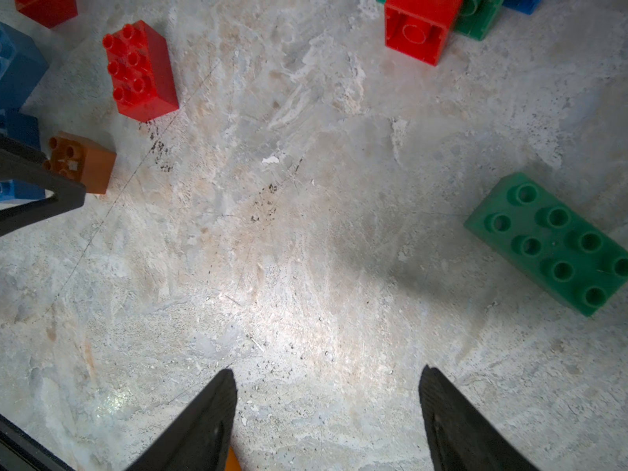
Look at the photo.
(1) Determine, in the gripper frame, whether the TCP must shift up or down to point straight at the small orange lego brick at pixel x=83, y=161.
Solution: up
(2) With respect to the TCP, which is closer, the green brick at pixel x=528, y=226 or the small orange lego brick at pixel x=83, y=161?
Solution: the green brick
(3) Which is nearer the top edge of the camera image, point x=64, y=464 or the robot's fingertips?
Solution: the robot's fingertips
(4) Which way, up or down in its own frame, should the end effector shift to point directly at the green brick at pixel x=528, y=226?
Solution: up
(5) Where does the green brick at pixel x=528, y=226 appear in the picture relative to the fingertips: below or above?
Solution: above
